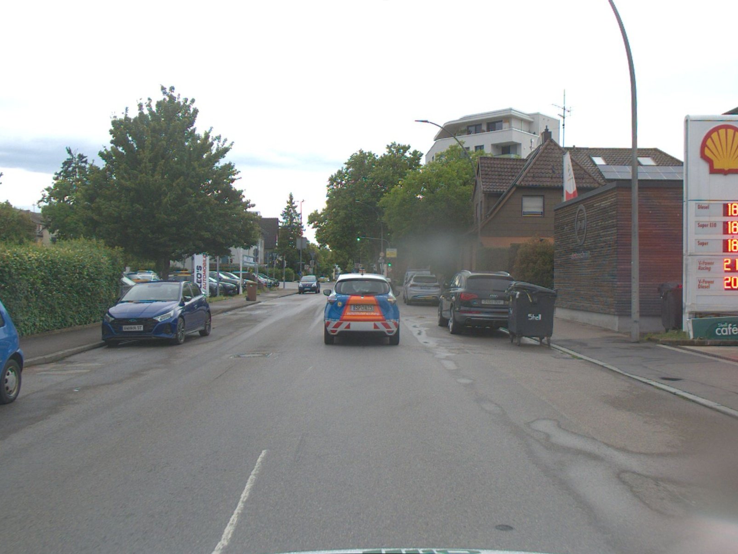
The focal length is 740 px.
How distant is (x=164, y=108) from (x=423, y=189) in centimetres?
2197

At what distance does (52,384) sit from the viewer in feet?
37.4

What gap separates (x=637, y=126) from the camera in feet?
57.9

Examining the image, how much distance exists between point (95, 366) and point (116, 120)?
800 inches

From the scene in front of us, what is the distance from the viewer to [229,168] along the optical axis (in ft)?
103

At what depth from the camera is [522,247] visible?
36027 mm

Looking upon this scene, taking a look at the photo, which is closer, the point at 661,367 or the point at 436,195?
the point at 661,367

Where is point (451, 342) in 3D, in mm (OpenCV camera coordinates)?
(2009, 1519, 18080)

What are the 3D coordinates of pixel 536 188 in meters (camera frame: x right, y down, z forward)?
(9.49, -4.80, 42.05)

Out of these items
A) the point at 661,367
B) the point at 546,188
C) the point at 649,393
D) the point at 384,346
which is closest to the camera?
the point at 649,393

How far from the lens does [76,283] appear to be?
66.5ft

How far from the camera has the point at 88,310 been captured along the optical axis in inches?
848

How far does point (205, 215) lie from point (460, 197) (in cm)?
2634

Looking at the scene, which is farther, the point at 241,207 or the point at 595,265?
the point at 241,207

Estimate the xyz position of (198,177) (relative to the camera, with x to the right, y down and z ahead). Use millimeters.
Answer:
(-6913, -3859, 30326)

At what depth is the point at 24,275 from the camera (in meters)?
17.4

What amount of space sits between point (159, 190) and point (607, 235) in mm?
17518

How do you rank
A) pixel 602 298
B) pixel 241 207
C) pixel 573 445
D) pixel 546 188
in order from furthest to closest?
1. pixel 546 188
2. pixel 241 207
3. pixel 602 298
4. pixel 573 445

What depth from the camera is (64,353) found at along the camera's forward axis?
15.2 m

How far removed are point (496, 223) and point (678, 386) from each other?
31.7 meters

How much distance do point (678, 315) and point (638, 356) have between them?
12.2 feet

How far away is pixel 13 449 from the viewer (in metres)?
7.04

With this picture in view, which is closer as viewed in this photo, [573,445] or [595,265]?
[573,445]
